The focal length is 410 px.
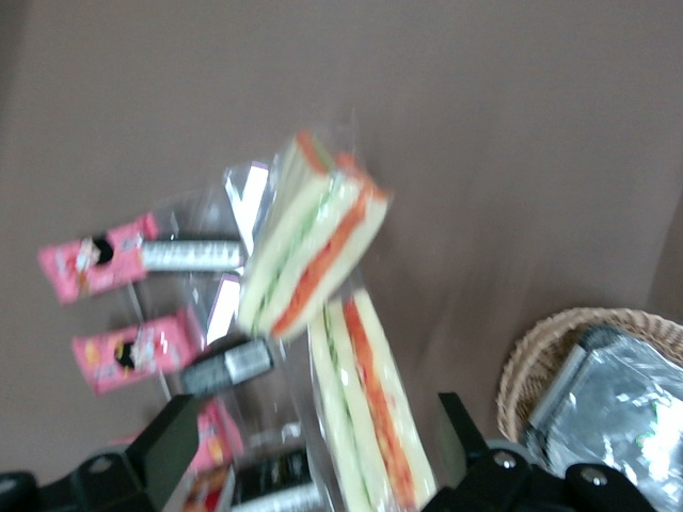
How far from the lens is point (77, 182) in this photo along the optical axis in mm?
443

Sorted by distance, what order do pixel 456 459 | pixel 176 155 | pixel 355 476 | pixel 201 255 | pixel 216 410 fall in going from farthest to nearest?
1. pixel 176 155
2. pixel 216 410
3. pixel 201 255
4. pixel 355 476
5. pixel 456 459

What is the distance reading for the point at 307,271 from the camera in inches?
9.75

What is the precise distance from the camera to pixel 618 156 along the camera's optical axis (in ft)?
1.528

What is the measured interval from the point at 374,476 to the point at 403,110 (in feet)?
1.197

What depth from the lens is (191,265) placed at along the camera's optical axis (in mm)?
317

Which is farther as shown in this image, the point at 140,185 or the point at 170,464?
the point at 140,185

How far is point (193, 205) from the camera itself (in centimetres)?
44.9

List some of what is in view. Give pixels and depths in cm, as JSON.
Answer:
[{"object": "sandwich", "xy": [316, 240], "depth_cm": 22.8}]

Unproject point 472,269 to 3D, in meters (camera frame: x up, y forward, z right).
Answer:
(-0.015, 0.468, 0.144)

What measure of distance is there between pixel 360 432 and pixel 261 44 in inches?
15.76

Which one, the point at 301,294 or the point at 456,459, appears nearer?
the point at 456,459

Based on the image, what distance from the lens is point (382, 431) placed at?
244mm

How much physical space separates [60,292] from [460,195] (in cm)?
42.0

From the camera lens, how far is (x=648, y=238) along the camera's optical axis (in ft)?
1.555

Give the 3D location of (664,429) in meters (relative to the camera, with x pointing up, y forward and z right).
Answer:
(-0.187, 0.440, 0.344)

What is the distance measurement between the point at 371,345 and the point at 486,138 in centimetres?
29.7

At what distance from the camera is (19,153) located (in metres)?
0.438
